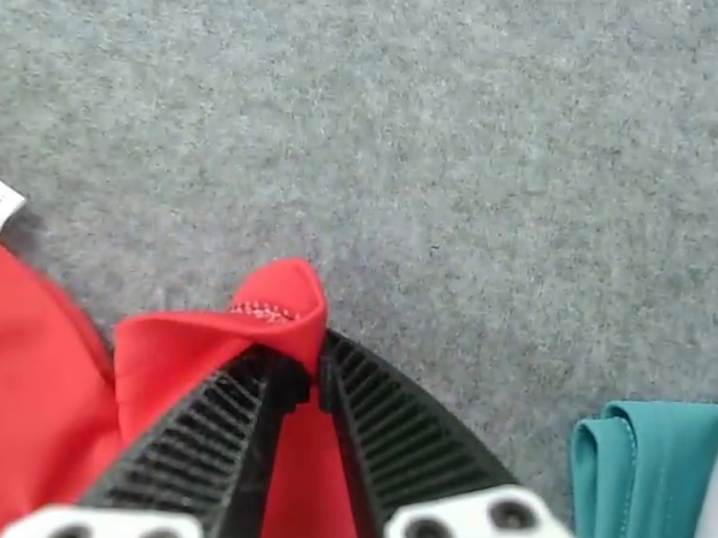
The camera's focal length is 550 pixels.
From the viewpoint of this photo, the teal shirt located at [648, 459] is 0.15 metres away.
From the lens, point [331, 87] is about 0.19 metres away.
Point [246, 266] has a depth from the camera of 0.17 metres.
